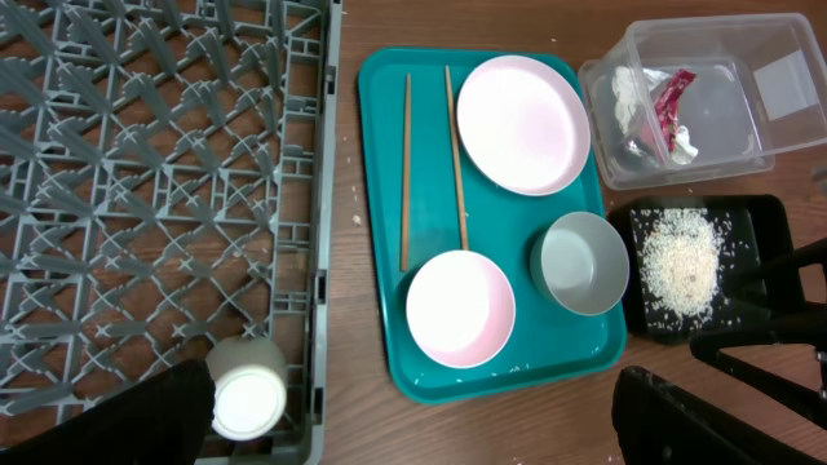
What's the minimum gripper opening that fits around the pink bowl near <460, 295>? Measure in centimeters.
Approximately 11.7 centimeters
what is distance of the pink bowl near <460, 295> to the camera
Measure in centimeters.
Approximately 46.2 centimeters
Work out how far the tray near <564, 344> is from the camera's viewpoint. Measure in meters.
Approximately 0.509 meters
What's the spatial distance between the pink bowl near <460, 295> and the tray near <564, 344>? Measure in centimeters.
Approximately 15.4 centimeters
